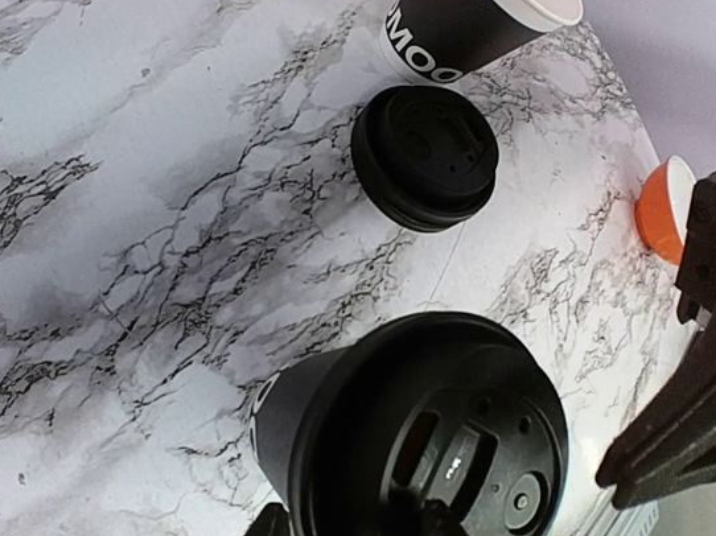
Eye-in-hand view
Query: If this photo were flipped left to right, which half would the open black cup appear in, right or left?
Result: Left.
Query: Starting from the middle of the photo, should the arm slide right or left to avoid the open black cup?
Result: Left.
Query: With y growing downward, would a filter keeping objects whose y is greater than the y of the spare black lid keep the open black cup?
Result: No.
